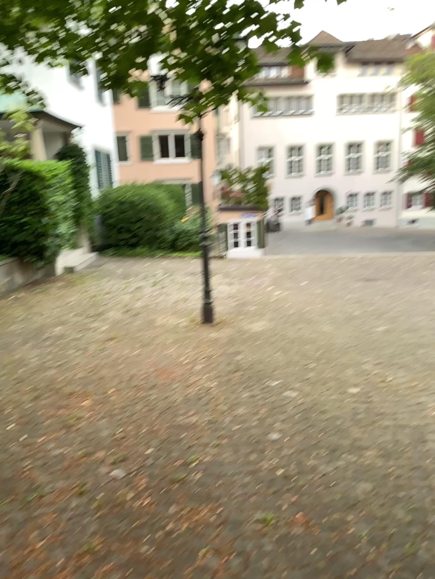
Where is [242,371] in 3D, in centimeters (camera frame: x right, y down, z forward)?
(23, 80, 466)

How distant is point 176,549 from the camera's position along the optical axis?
2.19m

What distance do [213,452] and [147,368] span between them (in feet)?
6.02

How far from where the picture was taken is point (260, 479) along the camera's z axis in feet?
9.05

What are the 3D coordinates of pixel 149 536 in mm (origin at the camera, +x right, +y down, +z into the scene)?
(-327, 1180, 2291)

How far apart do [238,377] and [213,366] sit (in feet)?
1.36

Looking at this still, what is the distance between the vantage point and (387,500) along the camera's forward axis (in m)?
2.52

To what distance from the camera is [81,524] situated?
7.84 ft

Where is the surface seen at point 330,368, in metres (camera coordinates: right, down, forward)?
(1.08, 0.78, 4.65)

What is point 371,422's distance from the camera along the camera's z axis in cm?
346

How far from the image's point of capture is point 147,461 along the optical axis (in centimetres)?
299

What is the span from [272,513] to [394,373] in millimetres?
2458

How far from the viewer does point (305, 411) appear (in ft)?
12.1

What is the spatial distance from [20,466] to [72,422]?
2.02ft

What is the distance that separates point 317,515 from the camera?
95.0 inches

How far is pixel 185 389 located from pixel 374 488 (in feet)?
6.42

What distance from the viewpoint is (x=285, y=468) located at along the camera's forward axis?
113 inches
